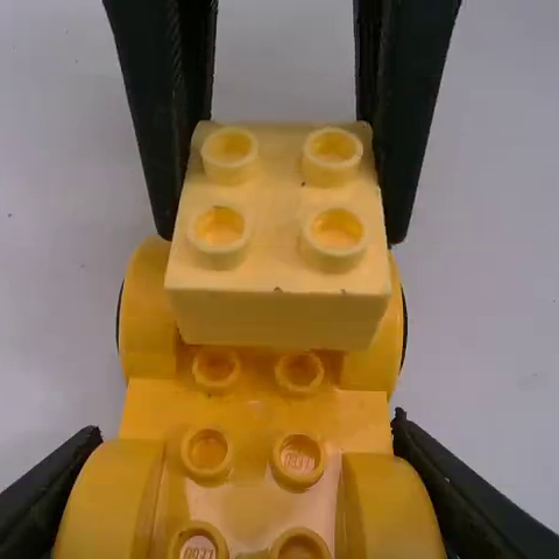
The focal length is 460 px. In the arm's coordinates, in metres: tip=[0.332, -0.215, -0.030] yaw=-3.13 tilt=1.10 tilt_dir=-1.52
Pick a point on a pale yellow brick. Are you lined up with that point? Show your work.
Pale yellow brick: pixel (276, 192)
Spot straight below the gripper: (247, 448)
Gap right in the picture ≈ 0.007 m
Gap up in the picture ≈ 0.027 m
Picture right, in the arm's axes = (cos(yaw), sin(yaw)) = (cos(-3.13), sin(-3.13)) = (-1.000, -0.012)
Picture up, in the arm's axes = (-sin(yaw), cos(yaw)) = (0.012, -1.000)
Move = gap right * picture right + gap up * picture up = 0.007 * (-1.000, -0.012) + 0.027 * (0.012, -1.000) = (-0.007, -0.027) m
New position = tip + move = (0.332, -0.215) + (-0.007, -0.027) = (0.325, -0.242) m
Distance to move = sqrt((-0.007)^2 + (-0.027)^2) = 0.028 m
Lined up (within 0.02 m)? 0.028 >= 0.02, so no
